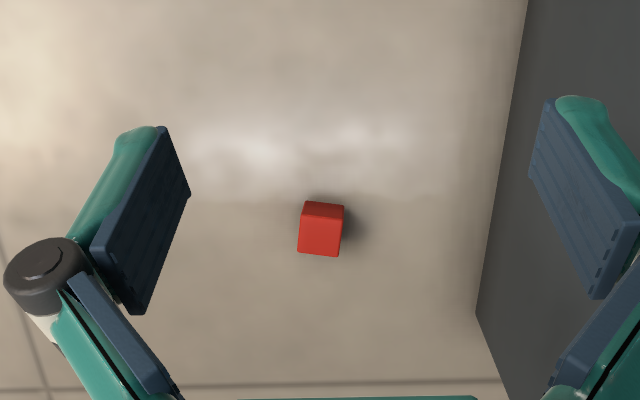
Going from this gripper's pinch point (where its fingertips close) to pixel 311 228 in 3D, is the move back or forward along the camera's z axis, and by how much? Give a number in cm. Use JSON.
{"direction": "forward", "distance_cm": 23.0}

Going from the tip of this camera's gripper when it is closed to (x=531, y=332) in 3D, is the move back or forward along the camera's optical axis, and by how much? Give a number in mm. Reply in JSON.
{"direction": "forward", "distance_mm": 153}

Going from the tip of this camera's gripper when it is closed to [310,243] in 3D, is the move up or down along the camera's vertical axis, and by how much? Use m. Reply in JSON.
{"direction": "down", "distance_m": 0.047}

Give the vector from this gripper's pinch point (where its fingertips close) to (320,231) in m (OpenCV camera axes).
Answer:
(-0.008, 0.038, 0.231)

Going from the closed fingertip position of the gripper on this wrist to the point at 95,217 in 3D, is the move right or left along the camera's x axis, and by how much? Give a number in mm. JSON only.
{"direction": "left", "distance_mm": 57}

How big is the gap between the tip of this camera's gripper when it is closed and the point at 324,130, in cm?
24.0

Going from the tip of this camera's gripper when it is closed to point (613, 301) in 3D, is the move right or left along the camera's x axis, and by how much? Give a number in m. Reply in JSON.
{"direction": "right", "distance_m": 0.038}

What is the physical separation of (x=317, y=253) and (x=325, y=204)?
40 millimetres

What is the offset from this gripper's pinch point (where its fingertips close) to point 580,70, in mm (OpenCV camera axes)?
(121, -50, 111)

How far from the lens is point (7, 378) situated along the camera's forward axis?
1.565 feet

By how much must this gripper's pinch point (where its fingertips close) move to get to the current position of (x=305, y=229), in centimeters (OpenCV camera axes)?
(-1.9, 3.6, 23.1)

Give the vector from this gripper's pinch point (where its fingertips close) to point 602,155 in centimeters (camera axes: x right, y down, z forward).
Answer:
(5.0, 0.5, -3.2)

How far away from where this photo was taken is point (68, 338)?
93 mm

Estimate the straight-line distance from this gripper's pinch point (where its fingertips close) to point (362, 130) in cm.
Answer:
23.9

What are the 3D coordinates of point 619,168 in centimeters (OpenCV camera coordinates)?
(6.0, -0.6, 10.0)

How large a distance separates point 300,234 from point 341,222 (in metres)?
0.032

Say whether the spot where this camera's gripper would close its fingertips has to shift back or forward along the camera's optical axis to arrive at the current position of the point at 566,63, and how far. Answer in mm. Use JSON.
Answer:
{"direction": "forward", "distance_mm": 127}

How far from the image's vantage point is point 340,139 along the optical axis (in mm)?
374

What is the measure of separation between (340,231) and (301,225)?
2.9 centimetres

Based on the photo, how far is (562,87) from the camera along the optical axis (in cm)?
26.6
